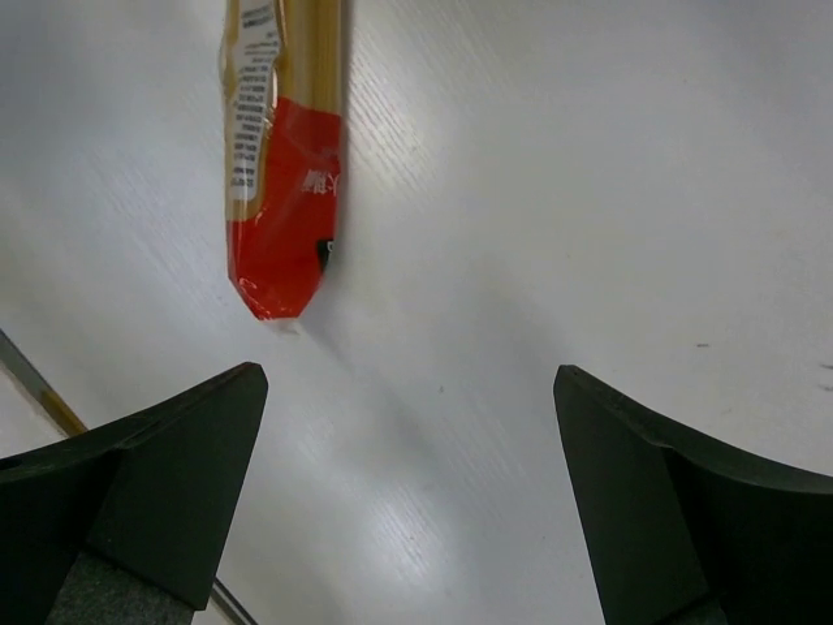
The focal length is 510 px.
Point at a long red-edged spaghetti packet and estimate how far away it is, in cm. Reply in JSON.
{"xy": [281, 44], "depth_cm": 22.4}
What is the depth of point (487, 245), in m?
0.294
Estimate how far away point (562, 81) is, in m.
0.278
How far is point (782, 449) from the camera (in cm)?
31.6
